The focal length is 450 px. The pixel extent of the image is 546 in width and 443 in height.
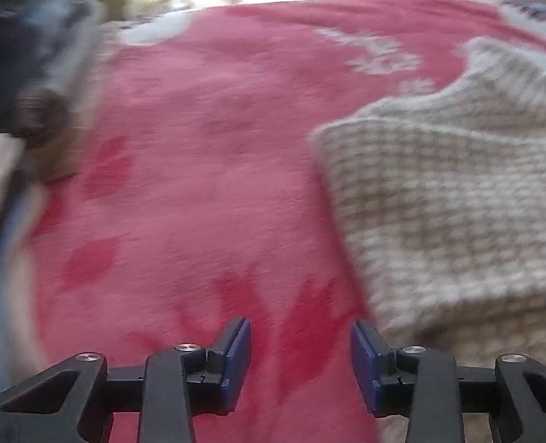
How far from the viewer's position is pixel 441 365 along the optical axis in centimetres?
9.1

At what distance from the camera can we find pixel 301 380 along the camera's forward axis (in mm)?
228

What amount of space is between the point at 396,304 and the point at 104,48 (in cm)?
40.5

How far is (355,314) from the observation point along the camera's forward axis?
0.253 m

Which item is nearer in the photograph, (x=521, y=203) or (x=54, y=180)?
(x=521, y=203)

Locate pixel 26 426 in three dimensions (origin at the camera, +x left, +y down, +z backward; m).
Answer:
(0.043, 0.035, -0.065)

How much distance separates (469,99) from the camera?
0.342 m

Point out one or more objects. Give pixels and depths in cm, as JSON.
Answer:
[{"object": "cardigan", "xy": [542, 212], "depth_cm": 26.2}]

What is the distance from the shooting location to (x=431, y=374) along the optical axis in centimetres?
8.7

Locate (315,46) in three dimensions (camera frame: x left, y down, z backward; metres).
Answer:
(-0.044, -0.187, -0.458)

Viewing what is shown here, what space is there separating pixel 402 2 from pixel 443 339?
1.540 ft

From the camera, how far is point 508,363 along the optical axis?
0.283ft

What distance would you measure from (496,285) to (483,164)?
0.120m

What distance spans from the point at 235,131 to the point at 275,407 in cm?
23.8

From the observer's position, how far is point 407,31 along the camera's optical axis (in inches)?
18.41

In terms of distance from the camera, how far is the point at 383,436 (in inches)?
7.65

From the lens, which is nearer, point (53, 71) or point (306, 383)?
point (306, 383)

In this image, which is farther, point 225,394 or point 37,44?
point 37,44
